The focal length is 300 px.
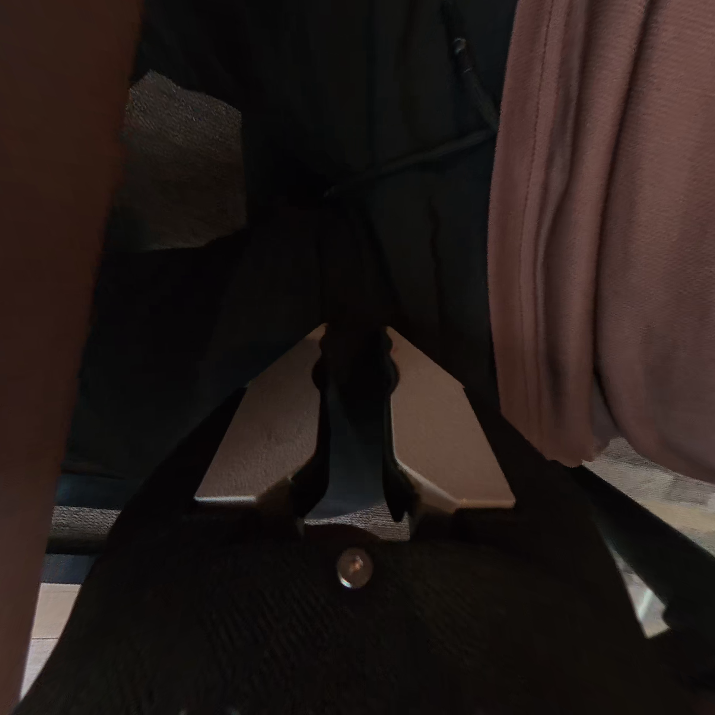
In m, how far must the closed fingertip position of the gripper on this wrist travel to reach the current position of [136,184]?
0.68

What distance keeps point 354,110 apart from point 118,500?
0.24 m

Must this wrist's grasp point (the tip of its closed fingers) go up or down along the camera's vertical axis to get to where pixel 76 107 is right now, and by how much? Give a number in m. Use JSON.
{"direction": "up", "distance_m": 0.020}

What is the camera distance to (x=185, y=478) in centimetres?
6.8

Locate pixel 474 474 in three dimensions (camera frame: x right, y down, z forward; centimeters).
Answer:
(2.7, 2.7, 6.9)

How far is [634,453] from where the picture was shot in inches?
40.73

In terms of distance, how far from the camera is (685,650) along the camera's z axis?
5.63 inches

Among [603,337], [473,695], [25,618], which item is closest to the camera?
[473,695]

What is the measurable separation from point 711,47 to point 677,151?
2.5cm

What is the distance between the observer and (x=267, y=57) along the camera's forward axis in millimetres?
127

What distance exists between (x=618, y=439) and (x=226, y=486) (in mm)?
1362

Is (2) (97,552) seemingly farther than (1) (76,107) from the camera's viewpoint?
Yes

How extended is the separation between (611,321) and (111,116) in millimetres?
165

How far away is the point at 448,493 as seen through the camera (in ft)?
0.21

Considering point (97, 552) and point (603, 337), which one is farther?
point (97, 552)

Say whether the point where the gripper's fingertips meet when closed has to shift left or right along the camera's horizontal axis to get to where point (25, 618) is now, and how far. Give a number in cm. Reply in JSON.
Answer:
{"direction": "left", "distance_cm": 6.7}

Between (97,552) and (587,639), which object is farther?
(97,552)

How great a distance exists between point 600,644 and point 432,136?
0.16 meters

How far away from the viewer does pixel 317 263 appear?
15.0cm

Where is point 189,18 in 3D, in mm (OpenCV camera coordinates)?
(-72, -146, 129)

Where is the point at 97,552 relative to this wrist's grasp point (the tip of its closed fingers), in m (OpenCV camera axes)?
(-0.583, 0.452, 0.519)

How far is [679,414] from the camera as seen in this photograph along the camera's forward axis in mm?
134

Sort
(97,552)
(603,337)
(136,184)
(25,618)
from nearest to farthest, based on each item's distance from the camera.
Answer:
(25,618)
(603,337)
(136,184)
(97,552)

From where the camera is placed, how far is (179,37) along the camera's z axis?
13.5 centimetres

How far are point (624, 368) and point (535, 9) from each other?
138mm

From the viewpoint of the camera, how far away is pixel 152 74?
532 millimetres

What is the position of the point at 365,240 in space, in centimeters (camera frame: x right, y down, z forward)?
(0.4, -5.6, 14.5)
